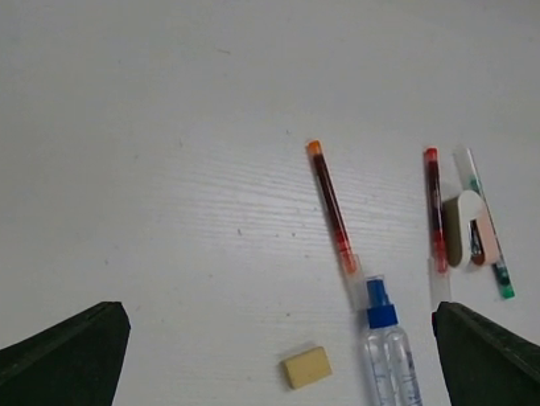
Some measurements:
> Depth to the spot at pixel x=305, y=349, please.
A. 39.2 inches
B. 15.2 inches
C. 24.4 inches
B
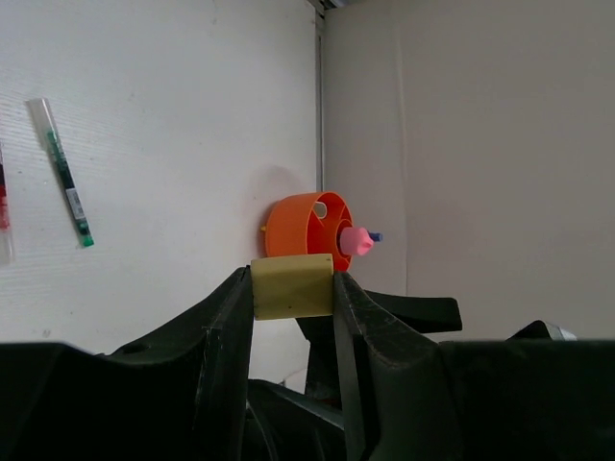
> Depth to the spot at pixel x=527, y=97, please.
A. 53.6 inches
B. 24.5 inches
B
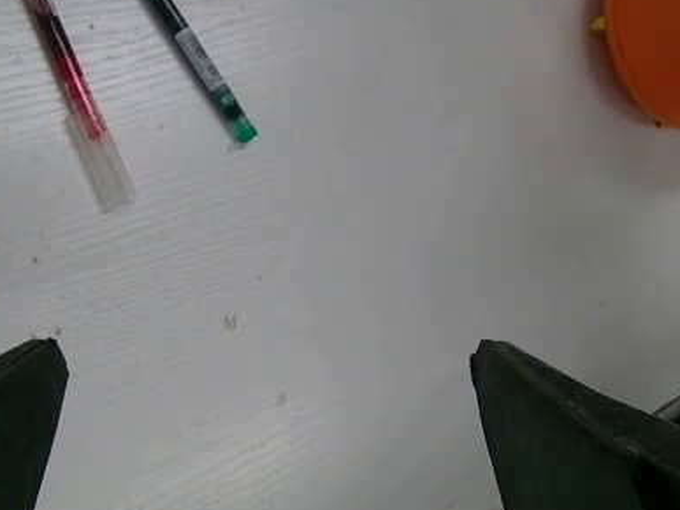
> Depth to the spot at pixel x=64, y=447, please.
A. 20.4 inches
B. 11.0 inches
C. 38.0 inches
B
